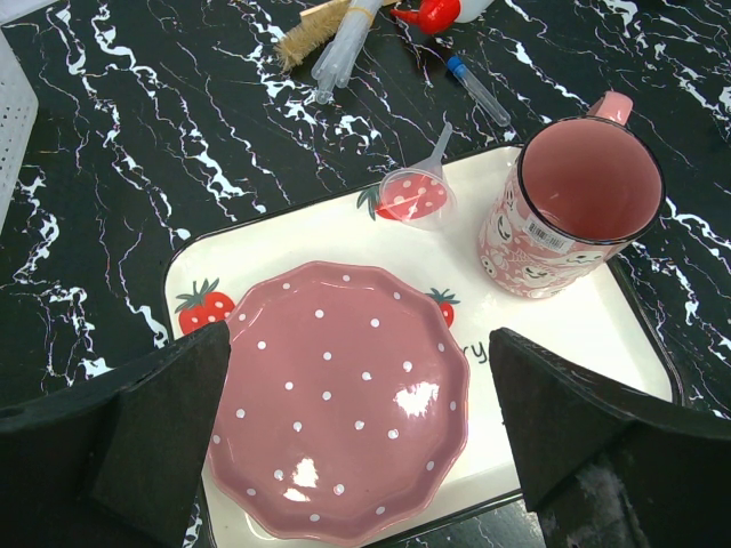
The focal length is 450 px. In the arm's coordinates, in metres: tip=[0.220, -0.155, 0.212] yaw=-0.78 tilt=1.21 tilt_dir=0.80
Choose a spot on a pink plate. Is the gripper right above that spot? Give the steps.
Pink plate: pixel (340, 427)
Spot straight below the gripper: (370, 392)
Gap right in the picture ≈ -0.021 m
Gap up in the picture ≈ -0.025 m
Picture right, in the arm's axes = (cos(yaw), sin(yaw)) = (cos(-0.78), sin(-0.78)) = (0.711, -0.703)
Picture up, in the arm's axes = (-sin(yaw), cos(yaw)) = (0.703, 0.711)
Move = gap right × picture right + gap up × picture up = -0.021 × (0.711, -0.703) + (-0.025) × (0.703, 0.711) = (-0.033, -0.003) m
Goal = tip + move = (0.220, -0.155) + (-0.033, -0.003) = (0.187, -0.158) m
Distance to move = √((-0.033)² + (-0.003)²) = 0.033 m
Lined up (within 0.02 m)? 0.033 ≥ 0.02, so no
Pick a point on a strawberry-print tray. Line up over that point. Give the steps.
Strawberry-print tray: pixel (587, 324)
Spot straight below the gripper: (370, 392)
Gap right in the picture ≈ 0.170 m
Gap up in the picture ≈ 0.053 m
Picture right, in the arm's axes = (cos(yaw), sin(yaw)) = (cos(-0.78), sin(-0.78)) = (0.711, -0.703)
Picture up, in the arm's axes = (-sin(yaw), cos(yaw)) = (0.703, 0.711)
Move = gap right × picture right + gap up × picture up = 0.170 × (0.711, -0.703) + 0.053 × (0.703, 0.711) = (0.158, -0.082) m
Goal = tip + move = (0.220, -0.155) + (0.158, -0.082) = (0.378, -0.237) m
Distance to move = √(0.158² + (-0.082)²) = 0.178 m
Already lined up (within 0.02 m)? 0.178 ≥ 0.02, so no
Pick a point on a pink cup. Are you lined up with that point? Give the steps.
Pink cup: pixel (585, 187)
Spot straight below the gripper: (370, 392)
Gap right in the picture ≈ 0.151 m
Gap up in the picture ≈ 0.134 m
Picture right, in the arm's axes = (cos(yaw), sin(yaw)) = (cos(-0.78), sin(-0.78)) = (0.711, -0.703)
Picture up, in the arm's axes = (-sin(yaw), cos(yaw)) = (0.703, 0.711)
Move = gap right × picture right + gap up × picture up = 0.151 × (0.711, -0.703) + 0.134 × (0.703, 0.711) = (0.202, -0.011) m
Goal = tip + move = (0.220, -0.155) + (0.202, -0.011) = (0.422, -0.166) m
Distance to move = √(0.202² + (-0.011)²) = 0.202 m
Lined up (within 0.02 m)? 0.202 ≥ 0.02, so no
